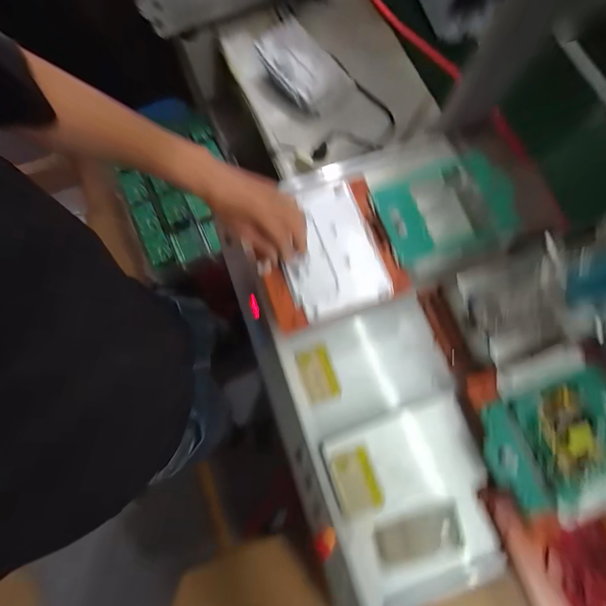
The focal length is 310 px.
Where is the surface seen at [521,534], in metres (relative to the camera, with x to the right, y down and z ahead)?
(0.290, 0.307, 0.409)

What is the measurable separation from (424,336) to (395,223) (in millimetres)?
182

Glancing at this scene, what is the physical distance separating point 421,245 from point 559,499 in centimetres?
36.0

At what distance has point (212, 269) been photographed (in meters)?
0.91

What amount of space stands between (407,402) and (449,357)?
9.9 cm

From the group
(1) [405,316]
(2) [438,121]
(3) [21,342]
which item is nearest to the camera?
(3) [21,342]

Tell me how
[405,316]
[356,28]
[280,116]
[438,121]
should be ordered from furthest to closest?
[356,28], [280,116], [438,121], [405,316]

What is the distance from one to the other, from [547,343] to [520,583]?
31.5cm

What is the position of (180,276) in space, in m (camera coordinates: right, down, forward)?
(-0.354, -0.077, 0.894)

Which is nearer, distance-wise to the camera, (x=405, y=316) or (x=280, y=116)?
(x=405, y=316)

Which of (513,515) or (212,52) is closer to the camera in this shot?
(513,515)

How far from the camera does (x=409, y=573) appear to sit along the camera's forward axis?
421mm

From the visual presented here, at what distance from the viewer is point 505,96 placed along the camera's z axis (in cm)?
78.2

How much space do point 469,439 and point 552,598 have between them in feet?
0.67

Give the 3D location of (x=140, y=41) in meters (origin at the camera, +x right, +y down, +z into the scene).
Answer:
(-0.489, -0.785, 0.927)

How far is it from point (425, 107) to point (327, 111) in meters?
0.25

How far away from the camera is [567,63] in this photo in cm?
71.5

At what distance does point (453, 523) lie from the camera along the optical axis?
16.70 inches

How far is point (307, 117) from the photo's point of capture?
29.58 inches

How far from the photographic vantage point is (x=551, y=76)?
0.74m

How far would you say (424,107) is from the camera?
2.221 feet

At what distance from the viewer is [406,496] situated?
0.43m
